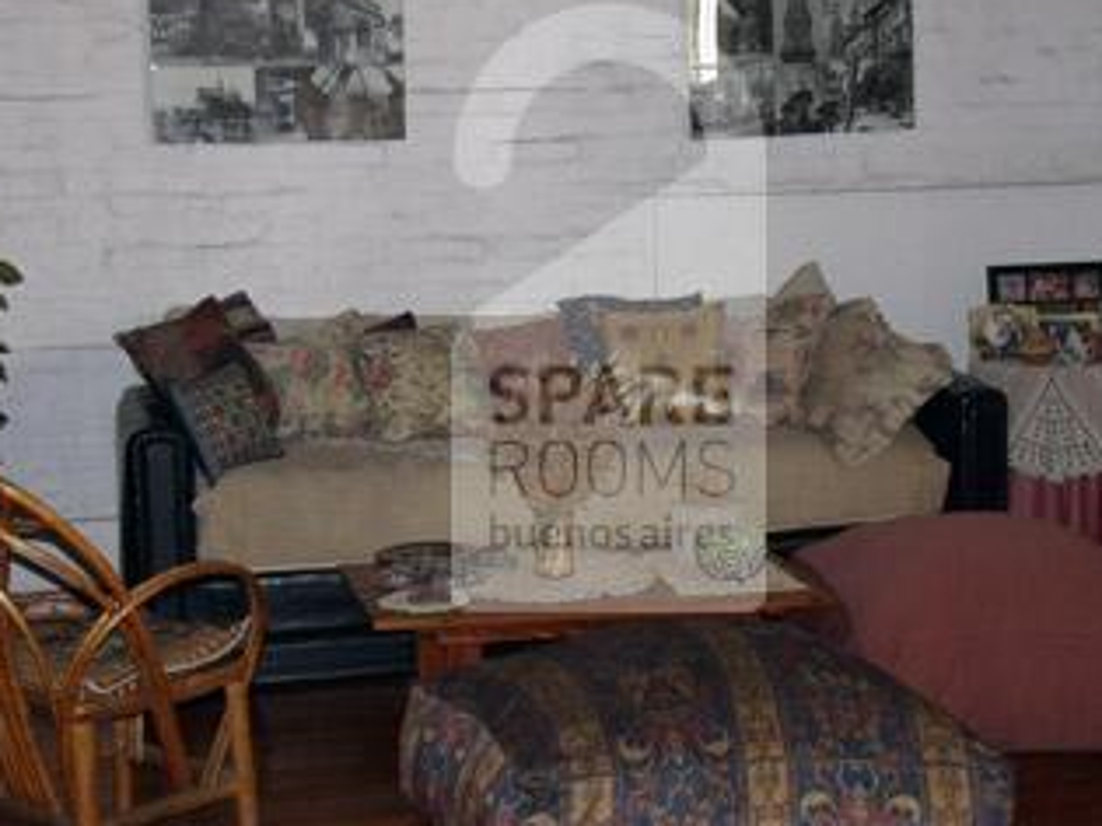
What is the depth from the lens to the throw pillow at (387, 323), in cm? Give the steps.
Edges: (364, 328), (418, 322)
Physical size across the view ≈ 17.3 cm
Apparent size = √((418 − 364)² + (328 − 322)²) = 54 px
Focal length ≈ 2110 px
Depth = focal length × physical size / apparent size = 2110 × 17.3 / 54 = 676.0 cm
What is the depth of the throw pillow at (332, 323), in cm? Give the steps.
Edges: (275, 328), (379, 314)
Physical size across the view ≈ 33.8 cm
Apparent size = √((379 − 275)² + (328 − 314)²) = 105 px
Depth = focal length × physical size / apparent size = 2110 × 33.8 / 105 = 679.2 cm
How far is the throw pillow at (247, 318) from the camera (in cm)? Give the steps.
Edges: (227, 295), (264, 341)
Physical size across the view ≈ 18.5 cm
Apparent size = √((264 − 227)² + (341 − 295)²) = 59 px
Depth = focal length × physical size / apparent size = 2110 × 18.5 / 59 = 661.6 cm
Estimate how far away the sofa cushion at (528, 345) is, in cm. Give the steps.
Edges: (474, 348), (567, 338)
Physical size across the view ≈ 29.4 cm
Apparent size = √((567 − 474)² + (348 − 338)²) = 94 px
Depth = focal length × physical size / apparent size = 2110 × 29.4 / 94 = 659.9 cm
